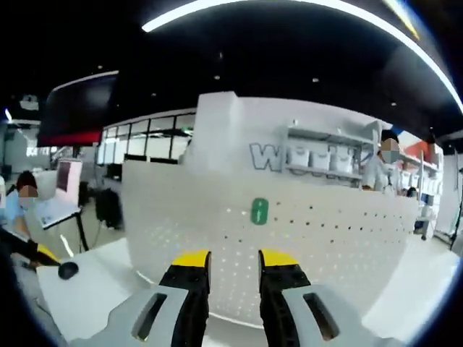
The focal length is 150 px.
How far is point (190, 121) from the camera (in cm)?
357.2
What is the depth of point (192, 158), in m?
2.724
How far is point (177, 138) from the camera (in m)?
3.660
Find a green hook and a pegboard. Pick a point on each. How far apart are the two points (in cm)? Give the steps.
Green hook: at (258, 212), depth ≈ 23.5 cm
Pegboard: at (340, 239), depth ≈ 19.5 cm
Gap across the image ≈ 14.6 cm
Depth gap = 23.5 - 19.5 = 4.0 cm
Total distance = √(gap across the image² + depth gap²) = √(14.6² + 4.0²) = 15.1 cm
